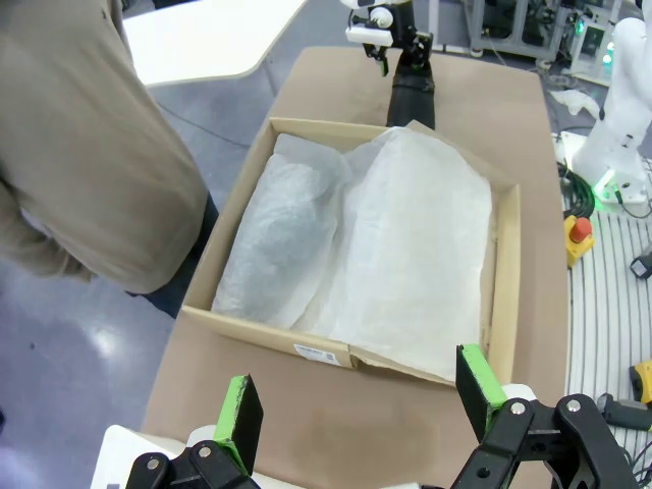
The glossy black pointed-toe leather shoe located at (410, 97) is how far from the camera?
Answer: Around 63.0 cm.
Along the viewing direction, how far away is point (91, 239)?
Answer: Around 51.3 cm.
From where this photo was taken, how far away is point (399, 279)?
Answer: Around 43.5 cm.
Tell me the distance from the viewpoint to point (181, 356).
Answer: Around 53.0 cm.
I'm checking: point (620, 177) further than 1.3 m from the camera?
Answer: No.
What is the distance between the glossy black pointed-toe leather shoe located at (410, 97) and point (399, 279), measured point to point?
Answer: Around 37.7 cm.
